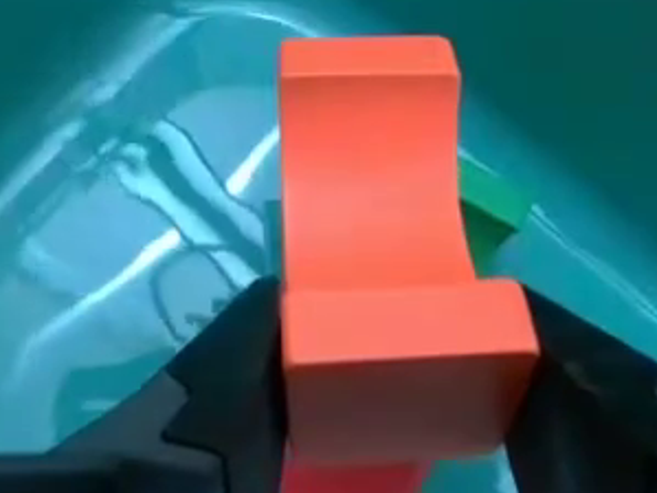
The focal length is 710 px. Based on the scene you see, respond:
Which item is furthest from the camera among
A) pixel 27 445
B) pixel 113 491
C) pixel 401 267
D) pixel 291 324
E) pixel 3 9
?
pixel 27 445

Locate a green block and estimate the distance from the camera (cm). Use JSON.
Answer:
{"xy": [497, 203], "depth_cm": 17.5}

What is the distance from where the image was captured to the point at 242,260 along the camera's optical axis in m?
0.18

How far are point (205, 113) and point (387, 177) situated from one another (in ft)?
0.28

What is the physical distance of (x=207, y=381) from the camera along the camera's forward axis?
7.4 cm

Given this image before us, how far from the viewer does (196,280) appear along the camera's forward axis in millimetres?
176

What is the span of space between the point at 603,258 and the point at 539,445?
0.11 metres

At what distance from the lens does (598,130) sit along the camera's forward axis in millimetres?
166

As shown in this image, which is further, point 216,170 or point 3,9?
point 216,170

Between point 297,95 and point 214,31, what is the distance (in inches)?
3.27

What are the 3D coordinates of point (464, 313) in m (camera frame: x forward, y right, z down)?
(0.084, 0.016, 0.008)

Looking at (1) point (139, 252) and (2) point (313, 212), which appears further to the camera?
(1) point (139, 252)

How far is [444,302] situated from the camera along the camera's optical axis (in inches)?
3.36

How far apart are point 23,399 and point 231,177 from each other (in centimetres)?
7.2

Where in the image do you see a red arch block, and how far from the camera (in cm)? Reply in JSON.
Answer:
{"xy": [372, 234], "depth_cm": 10.6}

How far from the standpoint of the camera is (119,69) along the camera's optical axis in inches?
7.02

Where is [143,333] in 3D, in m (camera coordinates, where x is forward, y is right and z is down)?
(0.173, -0.045, 0.021)

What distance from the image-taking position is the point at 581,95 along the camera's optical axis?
0.16 meters

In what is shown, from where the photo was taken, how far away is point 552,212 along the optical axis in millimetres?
184
